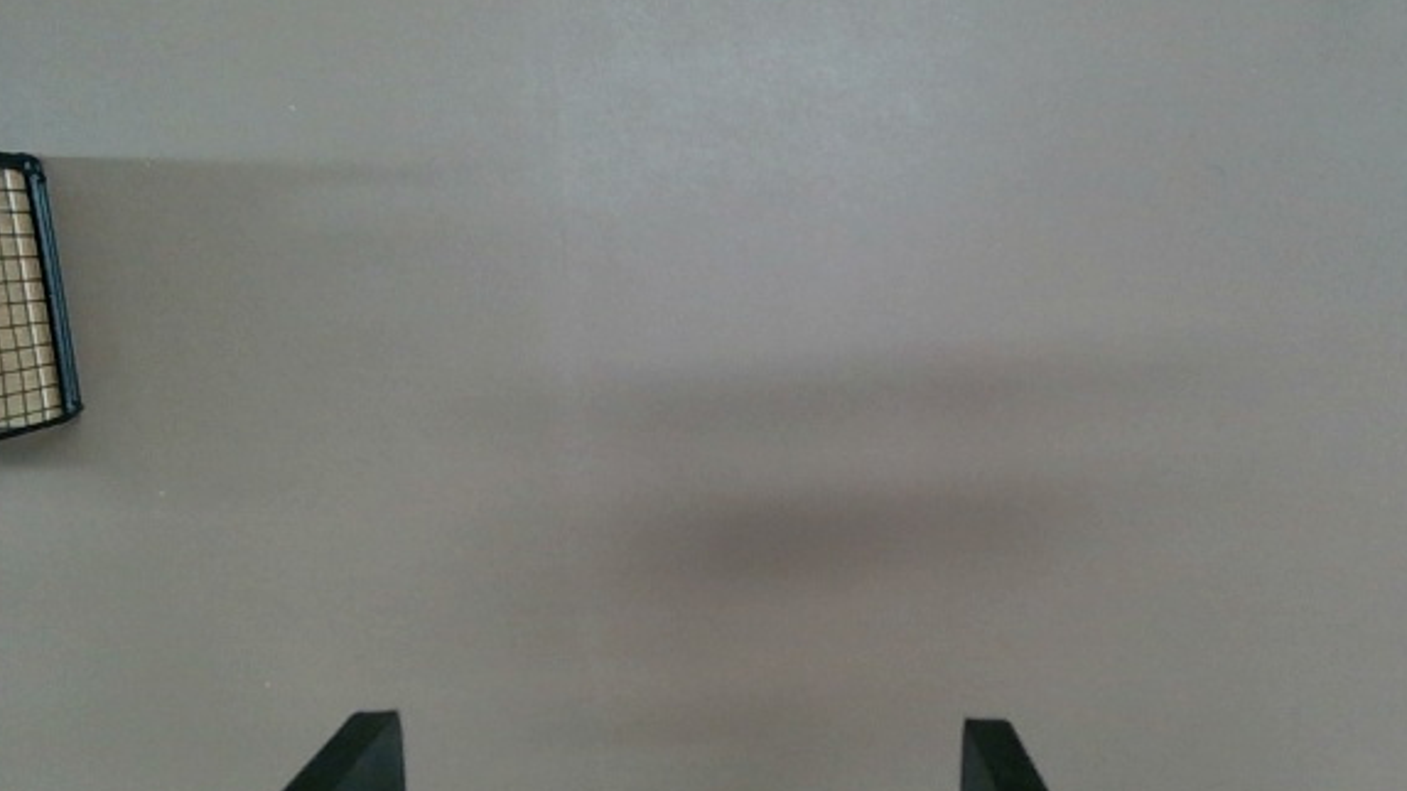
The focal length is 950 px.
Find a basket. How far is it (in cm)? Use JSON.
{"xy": [11, 305], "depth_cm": 54.4}
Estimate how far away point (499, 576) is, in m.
0.592
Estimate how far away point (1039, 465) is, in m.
0.564
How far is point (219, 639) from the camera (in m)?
0.609
